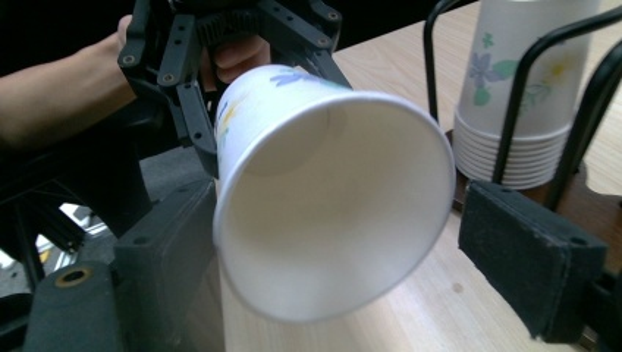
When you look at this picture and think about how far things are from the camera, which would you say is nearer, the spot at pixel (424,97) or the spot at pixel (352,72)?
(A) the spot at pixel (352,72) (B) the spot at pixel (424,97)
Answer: (B)
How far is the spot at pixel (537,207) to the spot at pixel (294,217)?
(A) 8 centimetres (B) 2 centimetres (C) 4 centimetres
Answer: (A)
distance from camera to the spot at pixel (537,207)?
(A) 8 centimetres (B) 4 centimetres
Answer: (A)
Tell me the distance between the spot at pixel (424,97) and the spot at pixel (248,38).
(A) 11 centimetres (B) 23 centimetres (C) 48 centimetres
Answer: (B)
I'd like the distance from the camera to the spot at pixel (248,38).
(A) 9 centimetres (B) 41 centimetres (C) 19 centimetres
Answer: (C)
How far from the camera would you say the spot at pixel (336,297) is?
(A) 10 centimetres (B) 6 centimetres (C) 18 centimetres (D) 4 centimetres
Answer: (A)
